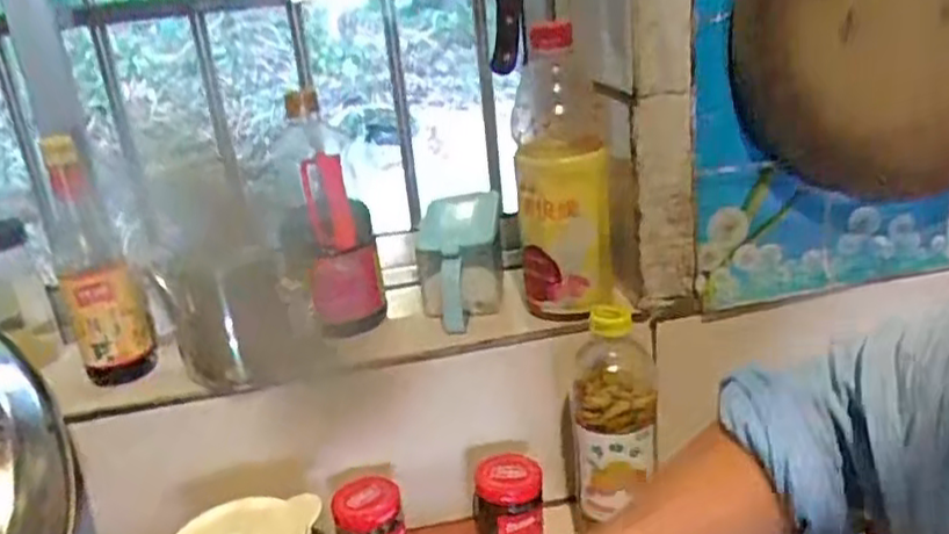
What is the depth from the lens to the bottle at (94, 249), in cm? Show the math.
Edge pixels: (49, 134), (132, 381)
Physical span across the view ≈ 24.7 cm
Span in the image = √((132 − 49)² + (381 − 134)²) = 261 px
Focal length ≈ 800 px
Depth = focal length × physical span / span in the image = 800 × 24.7 / 261 = 75.7 cm
